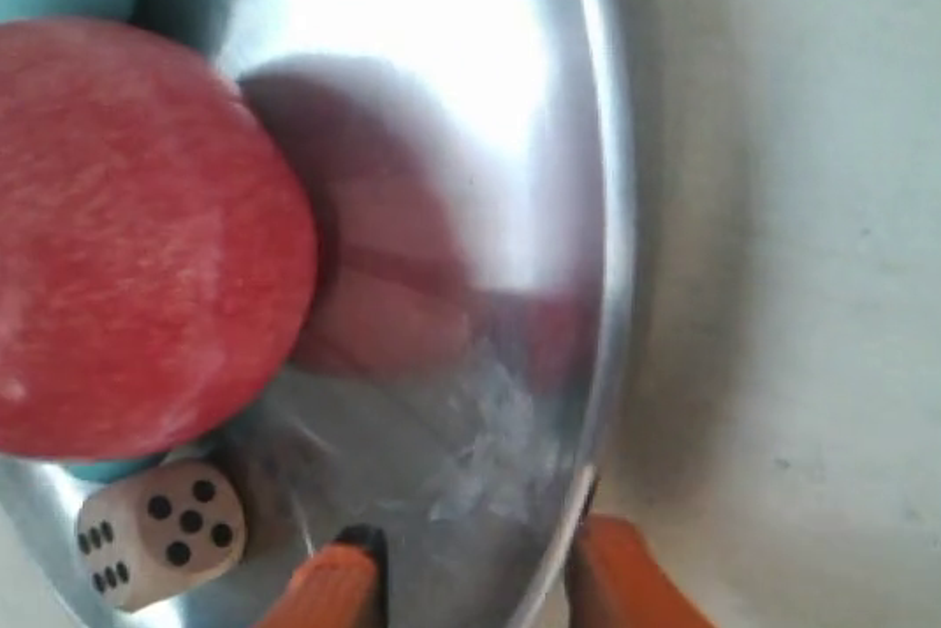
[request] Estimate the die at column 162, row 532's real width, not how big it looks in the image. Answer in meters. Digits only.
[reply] 0.038
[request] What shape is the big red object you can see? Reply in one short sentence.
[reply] The red object looks round.
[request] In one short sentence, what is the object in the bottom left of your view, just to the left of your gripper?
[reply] It is a die with black dots.
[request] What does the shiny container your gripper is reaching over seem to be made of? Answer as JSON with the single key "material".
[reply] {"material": "metal"}
